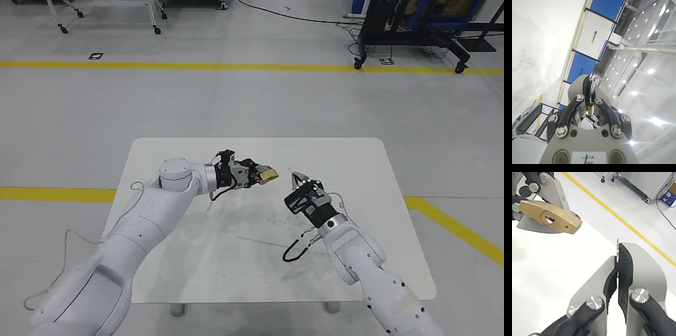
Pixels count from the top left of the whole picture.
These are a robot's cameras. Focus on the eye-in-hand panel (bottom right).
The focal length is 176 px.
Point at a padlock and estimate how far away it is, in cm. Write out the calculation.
Pixel: (552, 217)
Endpoints: (518, 203), (579, 227)
Size in the image = sqrt((579 - 518)^2 + (227 - 203)^2) = 66 px
Real size: about 5.4 cm
Depth = focal length * real size / size in the image = 176 * 5.4 / 66 = 14.4 cm
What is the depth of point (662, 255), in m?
2.096
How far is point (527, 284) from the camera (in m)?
0.313
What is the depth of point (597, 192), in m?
2.392
